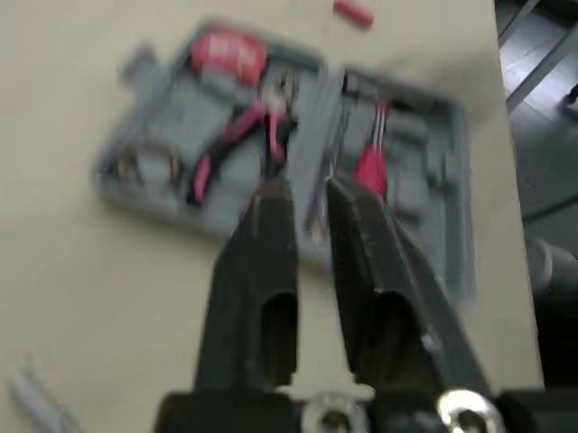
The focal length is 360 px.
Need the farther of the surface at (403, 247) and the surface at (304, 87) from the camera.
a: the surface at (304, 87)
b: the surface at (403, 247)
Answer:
a: the surface at (304, 87)
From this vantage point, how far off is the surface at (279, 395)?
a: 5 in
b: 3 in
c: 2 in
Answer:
c: 2 in
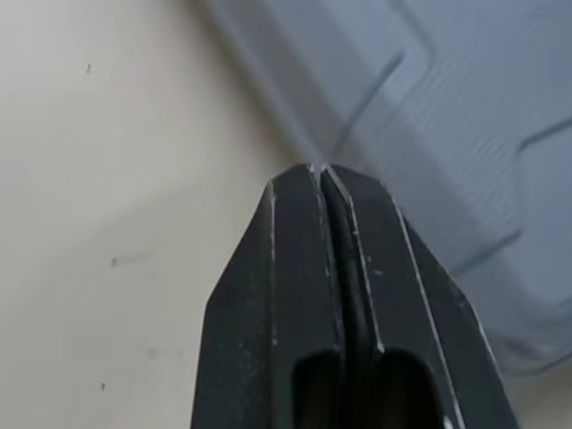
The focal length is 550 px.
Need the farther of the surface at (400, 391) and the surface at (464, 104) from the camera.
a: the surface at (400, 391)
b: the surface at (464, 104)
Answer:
b: the surface at (464, 104)
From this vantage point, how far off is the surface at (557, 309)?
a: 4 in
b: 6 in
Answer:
a: 4 in
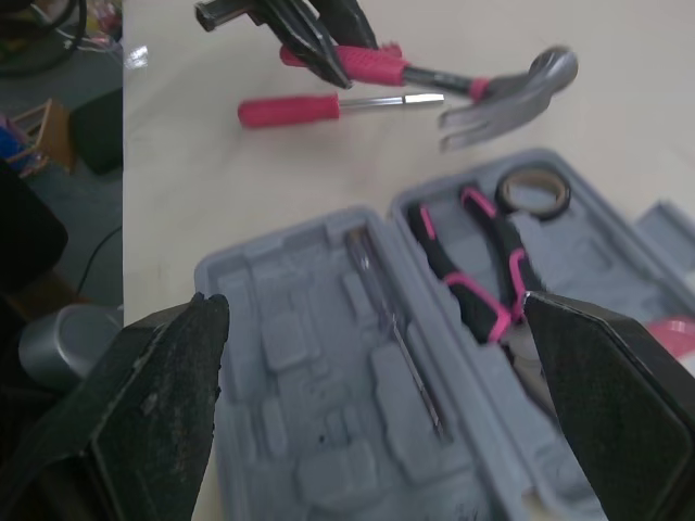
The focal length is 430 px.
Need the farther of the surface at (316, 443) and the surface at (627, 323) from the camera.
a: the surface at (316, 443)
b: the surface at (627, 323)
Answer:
a: the surface at (316, 443)
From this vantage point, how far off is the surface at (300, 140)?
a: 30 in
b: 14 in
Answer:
b: 14 in
